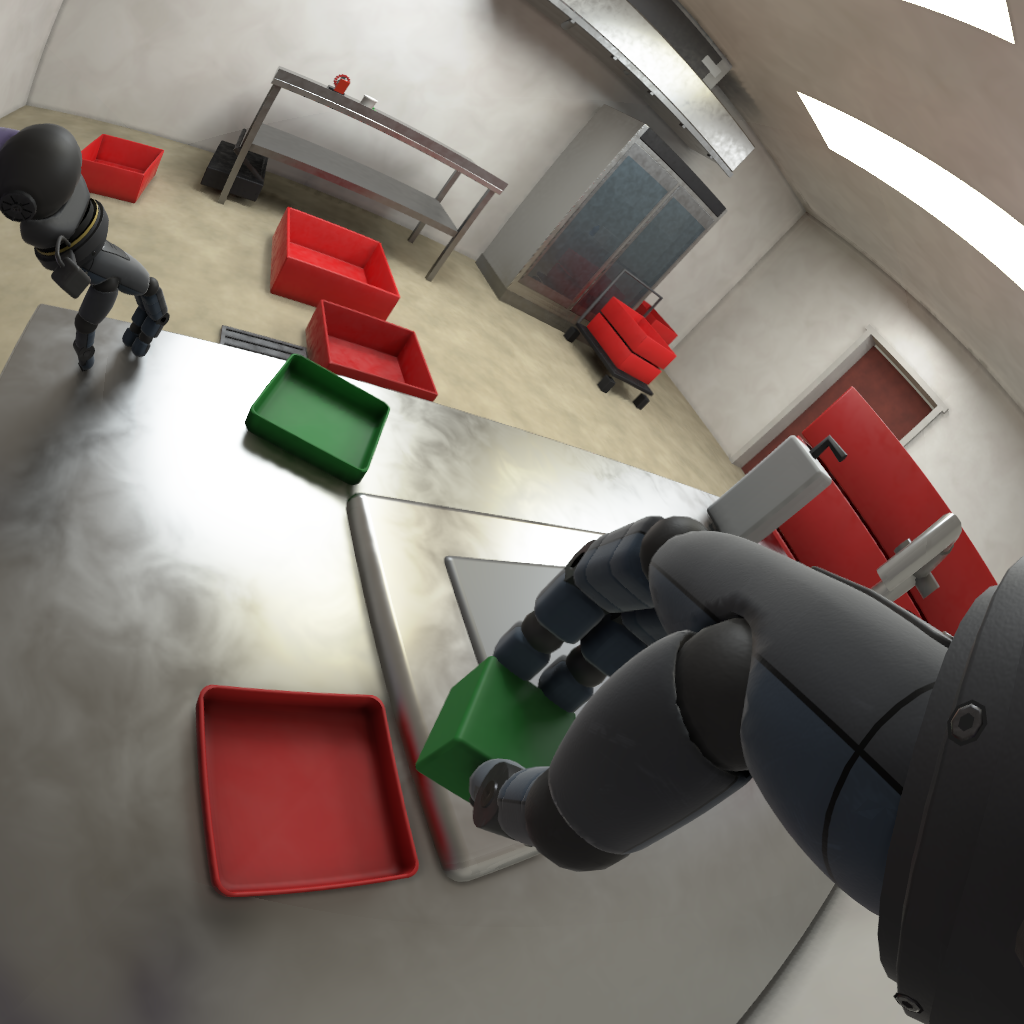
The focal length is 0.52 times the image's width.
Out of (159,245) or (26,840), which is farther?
(159,245)

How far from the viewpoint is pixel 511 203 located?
4.29 metres

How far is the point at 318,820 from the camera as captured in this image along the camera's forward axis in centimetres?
28.1

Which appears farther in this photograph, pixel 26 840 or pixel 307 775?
pixel 307 775

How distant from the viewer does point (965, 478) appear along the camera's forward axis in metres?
3.78

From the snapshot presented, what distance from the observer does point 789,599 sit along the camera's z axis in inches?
2.52

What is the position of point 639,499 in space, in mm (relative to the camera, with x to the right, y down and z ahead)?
(225, -22, 916)

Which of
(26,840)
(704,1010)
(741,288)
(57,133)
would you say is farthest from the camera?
(741,288)

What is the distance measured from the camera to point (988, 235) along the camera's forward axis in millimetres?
1974

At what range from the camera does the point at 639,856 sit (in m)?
0.41

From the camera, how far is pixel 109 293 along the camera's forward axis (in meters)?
0.32

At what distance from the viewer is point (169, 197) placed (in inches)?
87.60

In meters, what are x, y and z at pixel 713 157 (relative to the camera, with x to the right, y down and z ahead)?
(1.763, -3.101, 3.666)

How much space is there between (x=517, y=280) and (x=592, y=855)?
178.98 inches

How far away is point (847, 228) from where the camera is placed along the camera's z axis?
4.41 metres

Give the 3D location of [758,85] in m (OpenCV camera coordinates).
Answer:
(2.017, -3.490, 2.992)

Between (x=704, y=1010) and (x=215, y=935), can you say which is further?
(x=704, y=1010)

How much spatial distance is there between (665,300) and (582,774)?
21.719ft

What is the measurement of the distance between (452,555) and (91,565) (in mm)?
318

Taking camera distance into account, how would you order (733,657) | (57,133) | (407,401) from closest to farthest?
(733,657)
(57,133)
(407,401)

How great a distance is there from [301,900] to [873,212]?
17.943ft

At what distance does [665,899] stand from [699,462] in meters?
4.84

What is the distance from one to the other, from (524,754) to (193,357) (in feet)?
1.70
